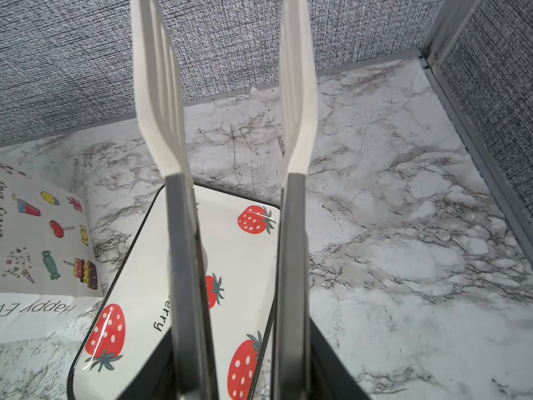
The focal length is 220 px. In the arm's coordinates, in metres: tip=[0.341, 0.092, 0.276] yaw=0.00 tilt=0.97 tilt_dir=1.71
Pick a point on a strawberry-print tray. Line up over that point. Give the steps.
Strawberry-print tray: at (116, 365)
Spot straight below the gripper: (279, 318)
Offset right in the picture: about -0.249 m
Offset up in the picture: about -0.058 m
Picture right, in the arm's axes = (cos(yaw), sin(yaw)) = (cos(0.00), sin(0.00)) = (1.000, 0.000)
Picture up, in the arm's axes = (-sin(yaw), cos(yaw)) = (0.000, 1.000)
Move = offset right * picture right + offset up * picture up = -0.249 * (1.000, 0.000) + (-0.058) * (0.000, 1.000) = (-0.249, -0.058) m
New position = tip + move = (0.341, 0.092) + (-0.249, -0.058) = (0.092, 0.034) m
Distance to move = sqrt((-0.249)^2 + (-0.058)^2) = 0.256 m
Lined up before moving (within 0.02 m)? 0.256 >= 0.02, so no
